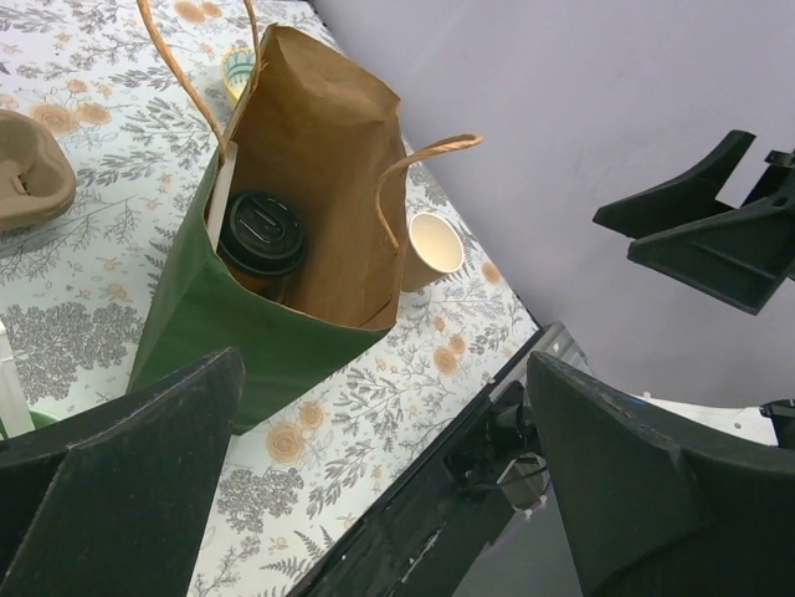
Width of the black lid please.
7.5 centimetres
Give me the direct distance from the bag at (313, 129) to the black lid at (263, 236).
10.1 centimetres
